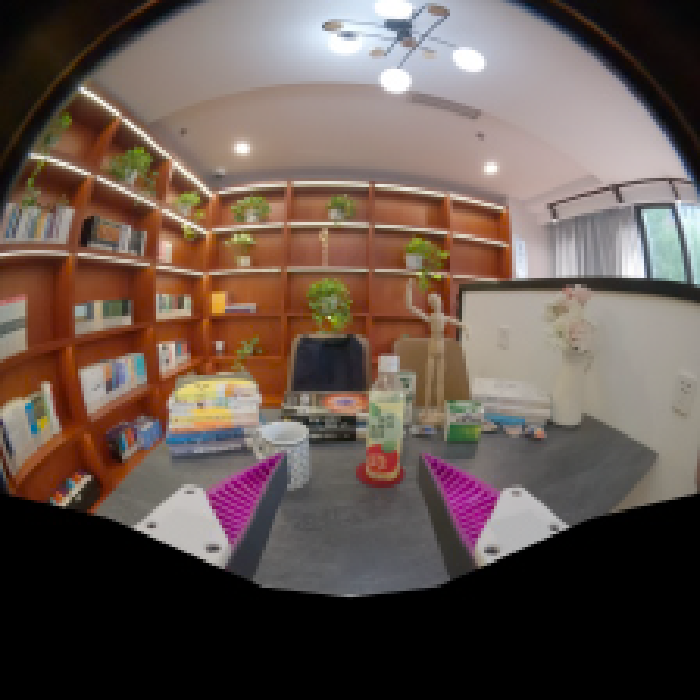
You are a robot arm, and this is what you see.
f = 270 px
| farther from lens, the grey table seen at (351, 532) or the chair seen at (329, 370) | the chair |
| viewer distance to the spot at (226, 382) | 0.6m |
| the spot at (217, 179) z distance from camera | 2.2m |
| far object the spot at (392, 173) vs the spot at (148, 304) | the spot at (392, 173) |
| depth reading for the spot at (204, 292) | 2.4m |
| the spot at (545, 460) camera depth | 0.4m |
| the spot at (295, 329) camera range | 2.7m |
